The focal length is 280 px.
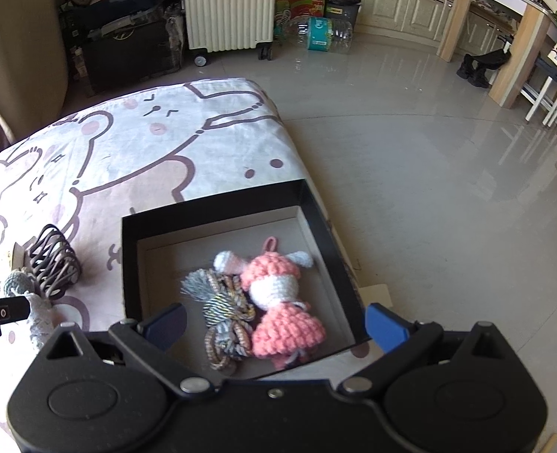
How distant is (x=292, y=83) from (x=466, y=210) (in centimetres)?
71.1

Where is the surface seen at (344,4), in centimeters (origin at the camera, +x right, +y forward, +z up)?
(34.2, 106.4, 116.0)

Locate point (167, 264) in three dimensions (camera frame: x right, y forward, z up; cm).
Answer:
(-12.7, 29.4, -4.3)

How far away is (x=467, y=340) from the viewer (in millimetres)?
64

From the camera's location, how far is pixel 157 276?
28.3cm

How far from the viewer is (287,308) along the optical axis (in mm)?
232

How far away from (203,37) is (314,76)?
477 mm

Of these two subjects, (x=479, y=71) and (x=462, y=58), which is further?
(x=462, y=58)

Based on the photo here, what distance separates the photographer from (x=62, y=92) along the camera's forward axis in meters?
0.77

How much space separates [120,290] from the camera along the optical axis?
0.28 meters

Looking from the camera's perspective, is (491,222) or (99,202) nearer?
(99,202)

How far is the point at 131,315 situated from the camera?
0.684 ft

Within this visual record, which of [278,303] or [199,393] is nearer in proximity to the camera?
[199,393]

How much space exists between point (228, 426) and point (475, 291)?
2.094ft

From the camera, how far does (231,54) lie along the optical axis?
1043 mm

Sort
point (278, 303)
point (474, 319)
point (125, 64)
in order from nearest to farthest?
point (278, 303) → point (474, 319) → point (125, 64)

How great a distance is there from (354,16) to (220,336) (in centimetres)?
160.4

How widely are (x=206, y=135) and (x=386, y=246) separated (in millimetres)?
405

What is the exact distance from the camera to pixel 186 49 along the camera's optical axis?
0.96 meters

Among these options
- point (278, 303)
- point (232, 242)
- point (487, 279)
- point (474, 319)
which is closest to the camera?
point (278, 303)

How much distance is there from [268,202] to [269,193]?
1.5cm

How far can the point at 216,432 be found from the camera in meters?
0.04

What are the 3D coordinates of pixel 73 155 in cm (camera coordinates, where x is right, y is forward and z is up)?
(-38.8, 40.7, 13.9)
